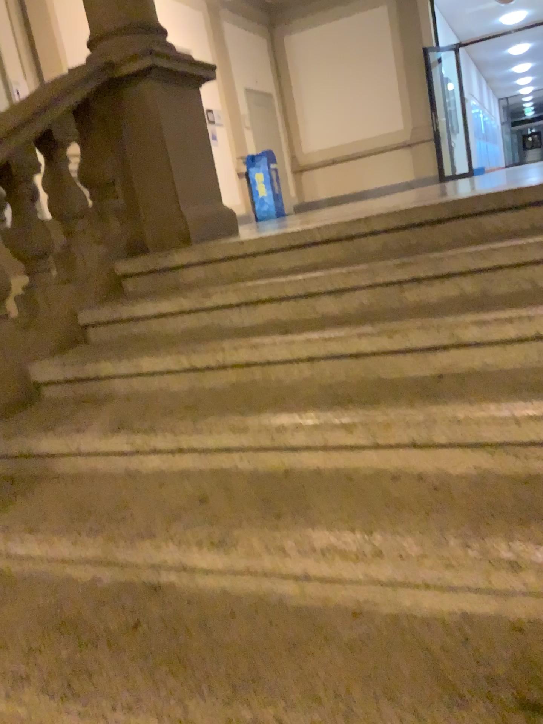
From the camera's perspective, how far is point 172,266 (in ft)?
9.13

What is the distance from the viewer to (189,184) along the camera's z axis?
3.22m

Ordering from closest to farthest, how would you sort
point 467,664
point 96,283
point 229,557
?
point 467,664 → point 229,557 → point 96,283

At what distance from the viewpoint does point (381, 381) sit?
1.78 metres

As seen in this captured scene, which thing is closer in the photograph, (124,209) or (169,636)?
(169,636)

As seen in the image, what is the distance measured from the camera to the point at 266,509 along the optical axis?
4.92 ft

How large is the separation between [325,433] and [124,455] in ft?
2.31

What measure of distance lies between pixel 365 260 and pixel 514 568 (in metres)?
1.32

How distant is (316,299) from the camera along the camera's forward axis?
2188 millimetres

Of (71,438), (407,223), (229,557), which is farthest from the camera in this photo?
(407,223)

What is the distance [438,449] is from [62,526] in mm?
1030

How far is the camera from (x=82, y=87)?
9.09ft

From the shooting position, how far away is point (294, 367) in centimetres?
194

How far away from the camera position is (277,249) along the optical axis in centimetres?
257

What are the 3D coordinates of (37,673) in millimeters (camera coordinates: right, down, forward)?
(-507, 693, 1312)

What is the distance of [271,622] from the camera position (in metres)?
1.30

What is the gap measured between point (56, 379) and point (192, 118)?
67.3 inches

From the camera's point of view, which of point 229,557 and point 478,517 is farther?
point 229,557

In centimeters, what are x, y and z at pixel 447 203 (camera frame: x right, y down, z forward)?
(68, -58, 233)

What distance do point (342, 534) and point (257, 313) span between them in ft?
3.63

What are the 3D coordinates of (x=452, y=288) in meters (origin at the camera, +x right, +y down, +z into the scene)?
(0.58, -0.21, 1.93)

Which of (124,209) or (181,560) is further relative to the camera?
(124,209)

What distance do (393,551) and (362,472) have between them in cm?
33
